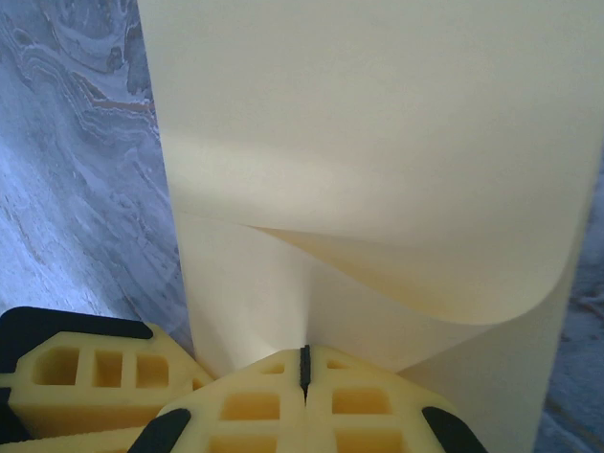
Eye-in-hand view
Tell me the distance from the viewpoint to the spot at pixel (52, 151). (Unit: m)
0.156
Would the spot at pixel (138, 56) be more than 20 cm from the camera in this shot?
No
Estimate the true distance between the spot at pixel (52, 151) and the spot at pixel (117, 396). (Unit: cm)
11.1
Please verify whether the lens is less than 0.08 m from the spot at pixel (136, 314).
No
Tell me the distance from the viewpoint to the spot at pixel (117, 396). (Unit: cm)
9.8
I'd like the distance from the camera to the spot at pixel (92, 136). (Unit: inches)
5.3
